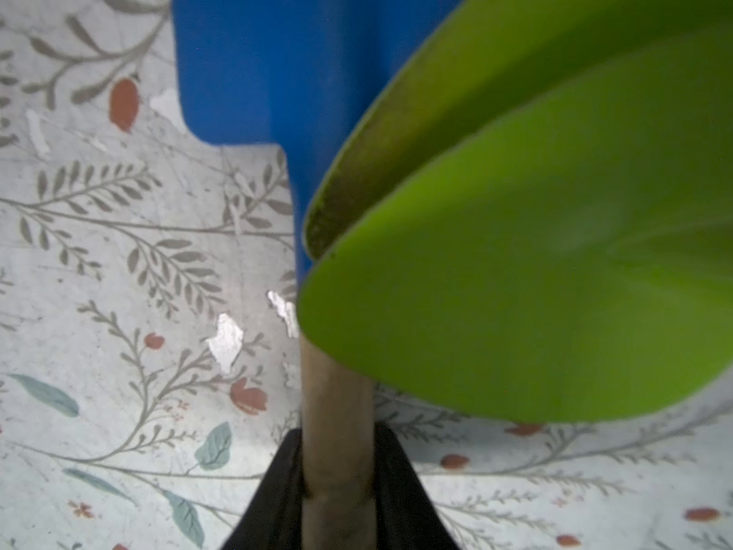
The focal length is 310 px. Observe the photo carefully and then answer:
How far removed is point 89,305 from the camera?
88mm

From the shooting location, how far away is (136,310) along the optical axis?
0.09 metres

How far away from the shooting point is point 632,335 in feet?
0.23

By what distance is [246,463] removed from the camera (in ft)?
0.35

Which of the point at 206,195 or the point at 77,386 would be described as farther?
the point at 77,386

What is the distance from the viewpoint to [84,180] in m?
0.07

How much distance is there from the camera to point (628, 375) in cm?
7.4

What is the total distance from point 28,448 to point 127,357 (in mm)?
69

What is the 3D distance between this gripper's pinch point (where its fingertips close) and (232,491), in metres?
0.05

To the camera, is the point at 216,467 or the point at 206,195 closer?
the point at 206,195

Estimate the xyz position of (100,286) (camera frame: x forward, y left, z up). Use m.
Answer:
(0.085, 0.079, -0.003)

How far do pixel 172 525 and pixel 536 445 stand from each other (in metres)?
0.14

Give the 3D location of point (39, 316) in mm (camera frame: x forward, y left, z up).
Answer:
(90, 104, -12)

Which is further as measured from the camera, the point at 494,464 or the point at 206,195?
the point at 494,464

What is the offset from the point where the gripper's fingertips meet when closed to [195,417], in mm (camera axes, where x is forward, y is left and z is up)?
(4, 51, 4)

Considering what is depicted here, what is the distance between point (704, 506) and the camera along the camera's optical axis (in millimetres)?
101

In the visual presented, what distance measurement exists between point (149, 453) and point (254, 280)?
80 millimetres

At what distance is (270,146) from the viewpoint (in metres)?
0.07

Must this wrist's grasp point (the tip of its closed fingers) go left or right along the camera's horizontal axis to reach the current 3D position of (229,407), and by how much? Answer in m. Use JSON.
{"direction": "left", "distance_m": 0.038}

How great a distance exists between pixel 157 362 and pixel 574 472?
0.13 meters

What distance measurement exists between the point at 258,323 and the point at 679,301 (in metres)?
0.10

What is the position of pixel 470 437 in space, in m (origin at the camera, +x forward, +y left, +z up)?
(0.096, -0.031, -0.045)

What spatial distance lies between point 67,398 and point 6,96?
0.295 feet

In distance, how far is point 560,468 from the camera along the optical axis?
10.0 centimetres

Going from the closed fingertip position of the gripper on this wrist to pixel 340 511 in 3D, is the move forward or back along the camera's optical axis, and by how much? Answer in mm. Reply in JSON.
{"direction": "back", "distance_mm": 19}
